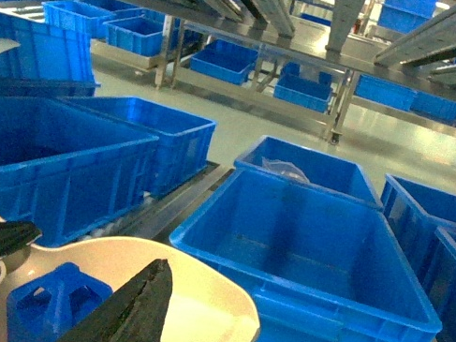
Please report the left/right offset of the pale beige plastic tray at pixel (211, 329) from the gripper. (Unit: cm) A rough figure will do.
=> Left 7 cm
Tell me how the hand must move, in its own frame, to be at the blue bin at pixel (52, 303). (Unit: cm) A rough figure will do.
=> Left 13 cm, down 9 cm, forward 6 cm
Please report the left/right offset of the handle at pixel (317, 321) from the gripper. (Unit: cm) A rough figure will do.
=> Right 3 cm
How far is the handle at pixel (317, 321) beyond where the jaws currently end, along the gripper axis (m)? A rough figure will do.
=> 0.18 m
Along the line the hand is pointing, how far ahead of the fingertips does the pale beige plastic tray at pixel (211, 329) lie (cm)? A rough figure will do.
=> 12 cm
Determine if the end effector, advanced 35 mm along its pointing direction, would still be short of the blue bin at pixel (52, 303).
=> Yes
